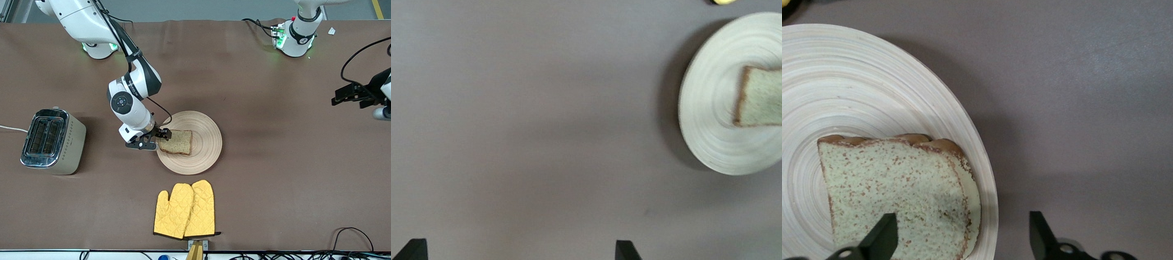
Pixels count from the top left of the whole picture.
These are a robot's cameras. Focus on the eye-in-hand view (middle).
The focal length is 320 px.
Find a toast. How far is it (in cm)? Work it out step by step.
Location: (768, 96)
Opposite edges: (767, 70), (767, 125)
Size in the image = 125 - 70 = 55 px
Physical size ≈ 10.5 cm
Distance from the camera = focal length × physical size / size in the image = 320 × 10.5 / 55 = 61.1 cm
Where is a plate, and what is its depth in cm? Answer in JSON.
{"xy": [716, 131], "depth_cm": 61.5}
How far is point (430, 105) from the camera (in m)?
0.52
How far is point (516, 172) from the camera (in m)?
0.58
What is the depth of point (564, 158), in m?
0.59
